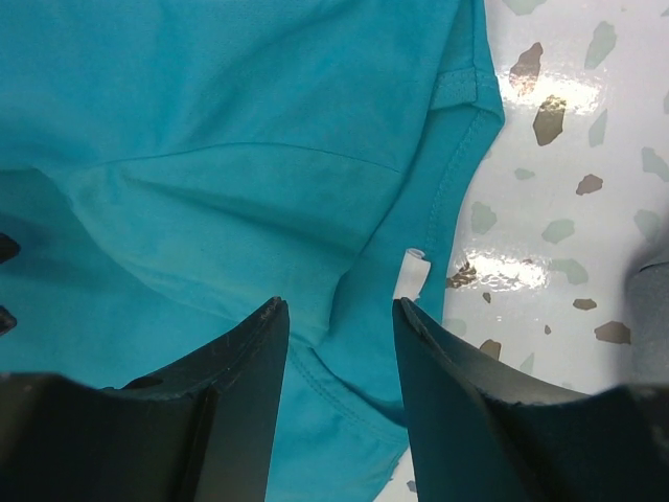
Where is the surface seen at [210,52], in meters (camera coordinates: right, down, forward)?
(-0.059, -0.091, 0.182)

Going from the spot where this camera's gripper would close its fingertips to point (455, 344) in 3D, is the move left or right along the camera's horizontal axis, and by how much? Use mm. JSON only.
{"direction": "right", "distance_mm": 28}

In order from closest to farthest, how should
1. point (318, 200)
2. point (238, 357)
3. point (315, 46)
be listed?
1. point (238, 357)
2. point (315, 46)
3. point (318, 200)

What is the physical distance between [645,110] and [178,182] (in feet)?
0.691

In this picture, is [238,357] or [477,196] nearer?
[238,357]

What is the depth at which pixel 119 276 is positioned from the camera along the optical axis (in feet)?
0.792

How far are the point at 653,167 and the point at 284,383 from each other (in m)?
0.212

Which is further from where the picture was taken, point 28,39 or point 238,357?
point 28,39

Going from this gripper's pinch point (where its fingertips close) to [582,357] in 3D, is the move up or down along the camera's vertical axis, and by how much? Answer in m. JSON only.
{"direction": "down", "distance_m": 0.033}

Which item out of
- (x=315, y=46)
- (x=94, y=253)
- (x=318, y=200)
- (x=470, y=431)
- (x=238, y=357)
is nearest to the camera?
(x=470, y=431)

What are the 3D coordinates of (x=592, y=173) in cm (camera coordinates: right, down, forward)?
(11.0, -3.7, 17.9)

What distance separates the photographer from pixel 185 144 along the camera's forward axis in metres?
0.195

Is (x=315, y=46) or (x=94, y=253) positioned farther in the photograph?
(x=94, y=253)

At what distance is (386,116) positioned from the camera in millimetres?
183

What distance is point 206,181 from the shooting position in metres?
0.201

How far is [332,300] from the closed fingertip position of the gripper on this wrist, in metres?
0.068

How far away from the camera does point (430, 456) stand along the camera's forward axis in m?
0.091

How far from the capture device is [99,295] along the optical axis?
24.8 centimetres

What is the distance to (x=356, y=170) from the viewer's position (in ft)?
0.632

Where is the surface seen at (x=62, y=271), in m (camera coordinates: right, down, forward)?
(-0.172, 0.008, 0.249)

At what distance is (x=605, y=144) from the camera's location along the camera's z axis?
17.5cm

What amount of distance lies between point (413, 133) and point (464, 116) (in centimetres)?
2.3

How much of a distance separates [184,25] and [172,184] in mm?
72

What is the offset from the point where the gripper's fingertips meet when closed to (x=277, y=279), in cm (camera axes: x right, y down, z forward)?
(-3.2, -0.7, 5.8)

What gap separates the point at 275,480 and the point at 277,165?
199mm

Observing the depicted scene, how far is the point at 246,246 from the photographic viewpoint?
0.677ft

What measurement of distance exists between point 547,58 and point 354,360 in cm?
17.0
